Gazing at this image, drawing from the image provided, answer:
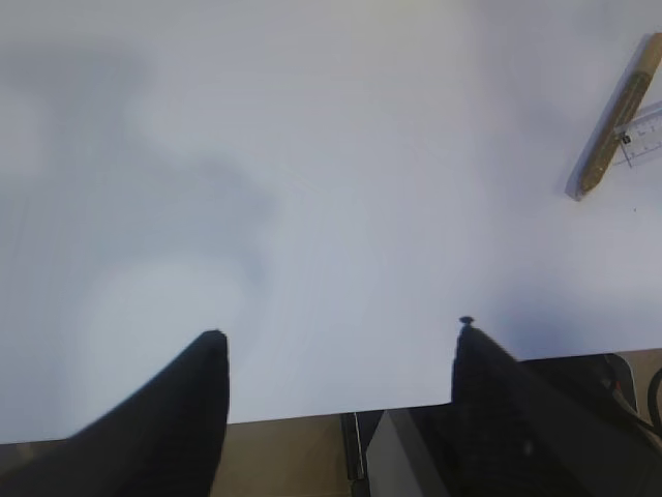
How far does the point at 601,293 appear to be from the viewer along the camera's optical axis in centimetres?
35.7

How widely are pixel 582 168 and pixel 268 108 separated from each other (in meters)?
0.23

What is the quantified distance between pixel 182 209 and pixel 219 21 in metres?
0.14

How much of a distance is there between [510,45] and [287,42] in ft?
0.52

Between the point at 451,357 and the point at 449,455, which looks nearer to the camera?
the point at 451,357

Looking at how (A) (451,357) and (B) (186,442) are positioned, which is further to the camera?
(A) (451,357)

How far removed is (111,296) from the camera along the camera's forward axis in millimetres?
354

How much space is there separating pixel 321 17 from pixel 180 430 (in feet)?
1.09

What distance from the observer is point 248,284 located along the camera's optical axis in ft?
1.17

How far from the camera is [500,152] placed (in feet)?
1.18

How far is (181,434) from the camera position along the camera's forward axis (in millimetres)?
89

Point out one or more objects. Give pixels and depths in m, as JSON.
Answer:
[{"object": "gold pen", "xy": [614, 119], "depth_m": 0.354}]

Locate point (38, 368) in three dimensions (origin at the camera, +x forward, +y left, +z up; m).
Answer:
(0.353, 0.200, -0.094)

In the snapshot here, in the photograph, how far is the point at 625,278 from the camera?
35.8 cm

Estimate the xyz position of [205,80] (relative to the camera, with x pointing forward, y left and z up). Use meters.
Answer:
(0.360, 0.088, 0.107)

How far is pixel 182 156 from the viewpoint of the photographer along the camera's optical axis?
0.36 m

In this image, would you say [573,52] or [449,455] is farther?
[449,455]

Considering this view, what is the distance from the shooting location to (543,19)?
365 millimetres
